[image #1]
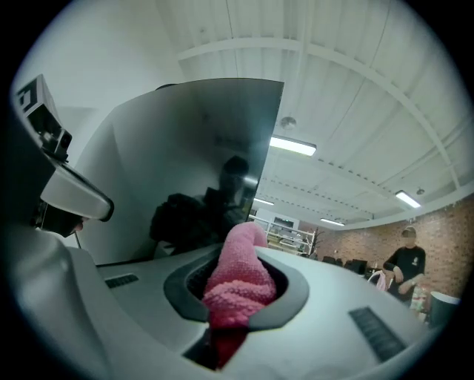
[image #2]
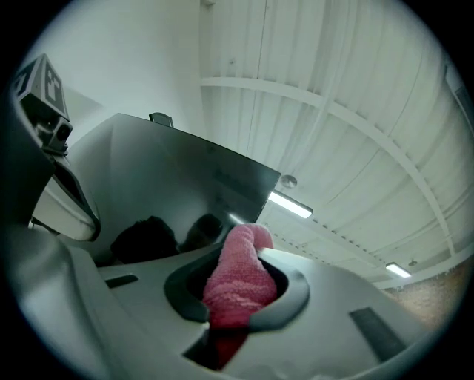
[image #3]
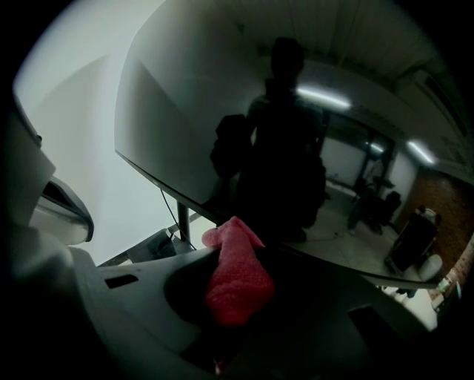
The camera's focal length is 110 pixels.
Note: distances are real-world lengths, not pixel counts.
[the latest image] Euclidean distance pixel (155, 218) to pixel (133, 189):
0.38 metres
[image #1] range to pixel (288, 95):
1.11 metres
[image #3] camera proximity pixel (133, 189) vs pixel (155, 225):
pixel (133, 189)
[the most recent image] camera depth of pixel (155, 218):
0.96 metres
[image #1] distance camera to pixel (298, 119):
1.38 metres
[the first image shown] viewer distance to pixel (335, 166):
1.85 metres
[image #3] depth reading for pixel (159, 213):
1.00 metres
